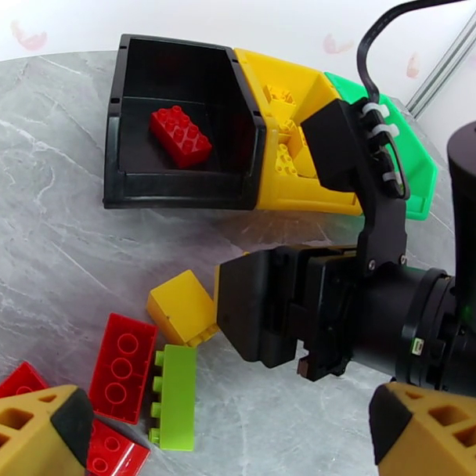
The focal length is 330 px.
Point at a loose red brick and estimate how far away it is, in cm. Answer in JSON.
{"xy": [123, 367], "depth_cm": 18.1}
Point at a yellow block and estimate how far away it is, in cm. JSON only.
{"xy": [181, 308], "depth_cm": 20.1}
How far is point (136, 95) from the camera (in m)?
0.324
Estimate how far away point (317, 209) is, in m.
0.290
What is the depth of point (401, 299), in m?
0.130
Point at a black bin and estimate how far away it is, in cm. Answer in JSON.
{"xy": [164, 192], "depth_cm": 23.6}
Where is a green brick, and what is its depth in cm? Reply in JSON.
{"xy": [174, 395], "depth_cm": 17.2}
